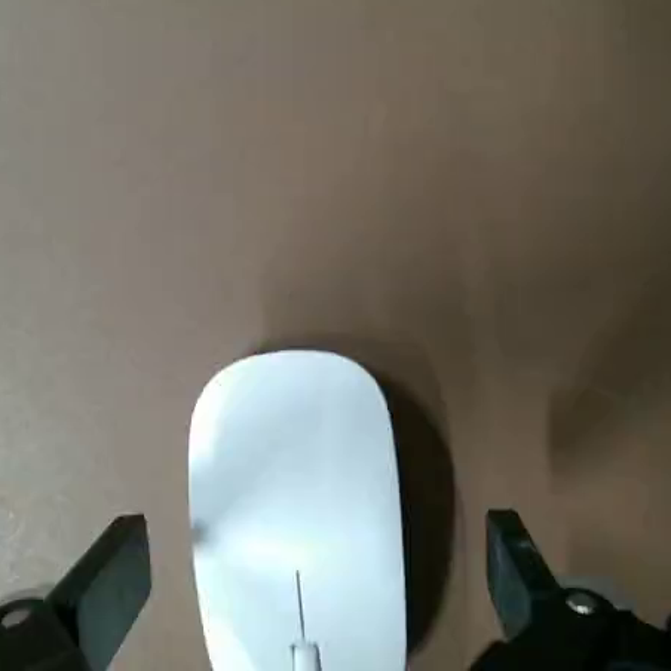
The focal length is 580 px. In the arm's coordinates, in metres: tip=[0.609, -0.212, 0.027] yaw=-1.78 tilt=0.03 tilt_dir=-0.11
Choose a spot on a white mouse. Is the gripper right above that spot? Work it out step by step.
White mouse: at (294, 466)
Spot straight below the gripper: (322, 518)
Gap right in the picture ~ -0.007 m
Gap up in the picture ~ 0.015 m
Picture right, in the arm's axes = (cos(yaw), sin(yaw)) = (cos(-1.78), sin(-1.78)) = (-0.208, -0.978)
Picture up, in the arm's axes = (-sin(yaw), cos(yaw)) = (0.978, -0.208)
Move = gap right * picture right + gap up * picture up = -0.007 * (-0.208, -0.978) + 0.015 * (0.978, -0.208) = (0.016, 0.004) m
New position = tip + move = (0.609, -0.212) + (0.016, 0.004) = (0.625, -0.208) m
Distance to move = sqrt(0.016**2 + 0.004**2) = 0.016 m
Lined up (within 0.02 m)? 0.016 < 0.02, so yes
